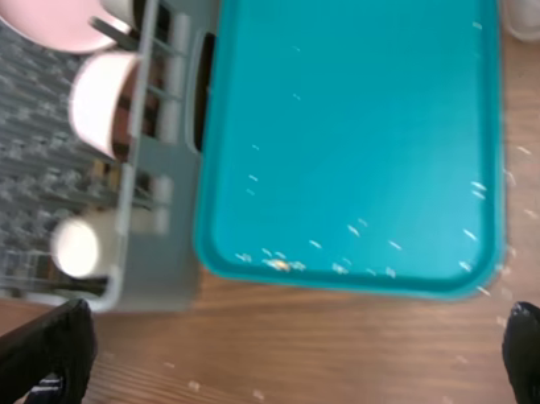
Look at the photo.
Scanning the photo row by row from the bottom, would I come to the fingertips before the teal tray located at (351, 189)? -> yes
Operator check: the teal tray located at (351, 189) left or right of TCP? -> right
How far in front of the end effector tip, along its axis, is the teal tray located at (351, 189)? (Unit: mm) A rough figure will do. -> 288
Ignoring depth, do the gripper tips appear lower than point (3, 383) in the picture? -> no
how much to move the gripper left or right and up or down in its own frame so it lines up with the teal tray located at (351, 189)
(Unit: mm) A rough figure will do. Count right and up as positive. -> (50, -116)
